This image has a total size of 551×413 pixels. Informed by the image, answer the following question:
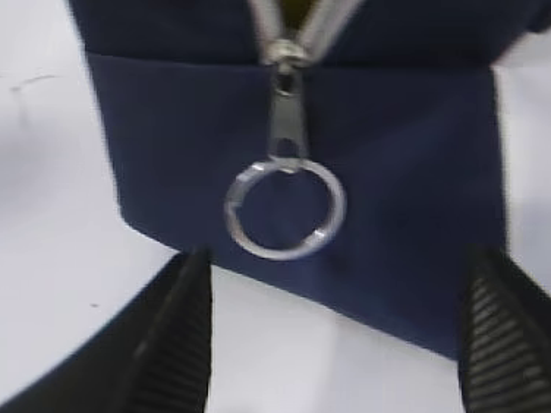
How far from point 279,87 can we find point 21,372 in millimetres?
138

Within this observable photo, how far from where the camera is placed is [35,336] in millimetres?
259

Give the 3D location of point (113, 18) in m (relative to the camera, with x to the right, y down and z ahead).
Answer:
(-0.039, -0.045, 0.175)

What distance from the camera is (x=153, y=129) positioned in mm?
205

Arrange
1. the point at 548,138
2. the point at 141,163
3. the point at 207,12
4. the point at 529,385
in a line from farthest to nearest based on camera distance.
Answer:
1. the point at 548,138
2. the point at 141,163
3. the point at 207,12
4. the point at 529,385

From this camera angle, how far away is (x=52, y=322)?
0.26m

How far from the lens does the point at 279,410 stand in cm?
22.8

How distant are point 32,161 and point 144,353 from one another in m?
0.24

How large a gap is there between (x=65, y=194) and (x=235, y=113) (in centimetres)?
13.0

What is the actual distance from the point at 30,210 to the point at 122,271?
0.05 m

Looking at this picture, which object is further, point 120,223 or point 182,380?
point 120,223

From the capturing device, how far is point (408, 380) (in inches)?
8.96

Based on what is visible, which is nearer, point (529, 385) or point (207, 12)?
point (529, 385)

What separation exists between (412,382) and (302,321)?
0.04 metres

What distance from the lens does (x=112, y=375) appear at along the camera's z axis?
8.4 centimetres

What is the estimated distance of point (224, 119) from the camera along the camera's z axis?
197 mm

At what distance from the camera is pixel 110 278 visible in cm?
27.0

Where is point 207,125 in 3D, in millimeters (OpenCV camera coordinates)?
(-19, -23, 200)

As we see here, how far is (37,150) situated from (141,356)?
0.25 meters

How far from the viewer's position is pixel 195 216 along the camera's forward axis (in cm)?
22.7

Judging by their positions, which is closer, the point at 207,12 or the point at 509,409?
the point at 509,409

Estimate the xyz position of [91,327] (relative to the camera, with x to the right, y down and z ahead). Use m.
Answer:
(-0.061, 0.040, 0.255)

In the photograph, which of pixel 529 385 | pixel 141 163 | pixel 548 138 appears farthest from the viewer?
pixel 548 138
